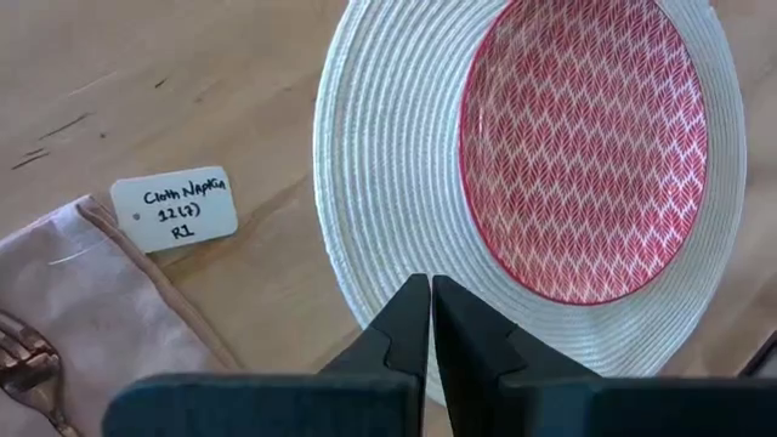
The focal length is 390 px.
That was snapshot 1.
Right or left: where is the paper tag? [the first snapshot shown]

Left

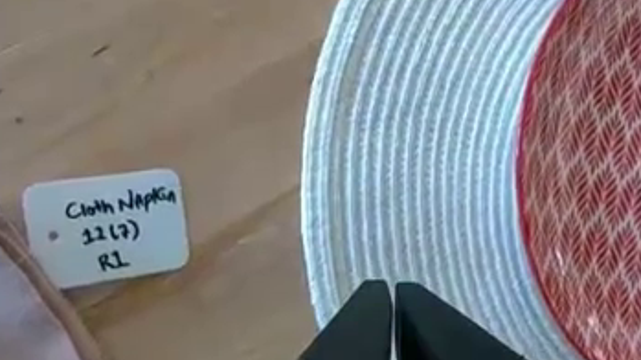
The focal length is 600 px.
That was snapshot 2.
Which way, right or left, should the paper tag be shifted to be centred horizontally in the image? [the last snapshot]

Right

